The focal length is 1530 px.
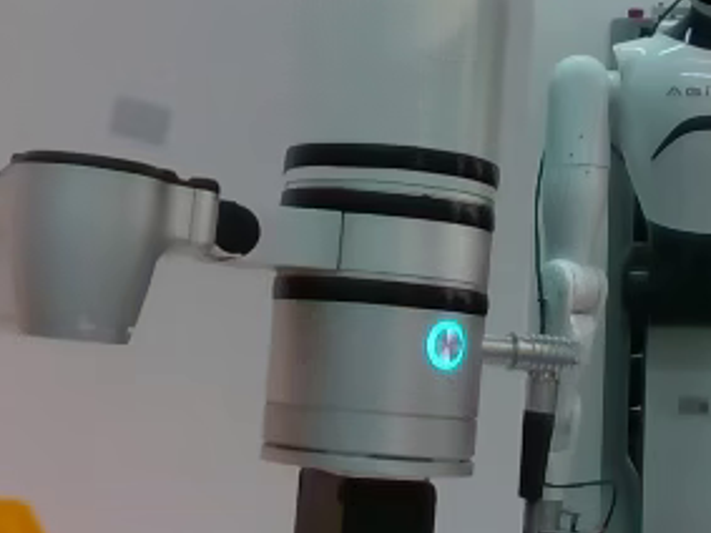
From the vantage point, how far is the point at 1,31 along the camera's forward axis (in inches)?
31.32

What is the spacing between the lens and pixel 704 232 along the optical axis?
7.512 ft

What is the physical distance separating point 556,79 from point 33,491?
5.351 feet

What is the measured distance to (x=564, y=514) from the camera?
2.475m

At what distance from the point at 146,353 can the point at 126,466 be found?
60 mm

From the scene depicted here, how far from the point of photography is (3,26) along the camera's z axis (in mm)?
795

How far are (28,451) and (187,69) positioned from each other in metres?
0.215

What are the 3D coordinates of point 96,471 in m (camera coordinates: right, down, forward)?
(-0.134, 0.106, 0.798)

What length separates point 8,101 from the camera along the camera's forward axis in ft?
2.613

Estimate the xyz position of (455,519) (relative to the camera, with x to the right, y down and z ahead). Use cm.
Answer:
(5.1, 12.9, 78.0)

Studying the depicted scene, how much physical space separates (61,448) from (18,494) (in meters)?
0.033

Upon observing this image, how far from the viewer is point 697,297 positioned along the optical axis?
2329 millimetres

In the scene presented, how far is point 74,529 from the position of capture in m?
0.801

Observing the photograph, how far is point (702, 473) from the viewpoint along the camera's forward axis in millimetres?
2443

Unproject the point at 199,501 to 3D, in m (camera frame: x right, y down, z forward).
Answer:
(-0.080, 0.121, 0.792)

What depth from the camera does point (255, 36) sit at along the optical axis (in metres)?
0.779
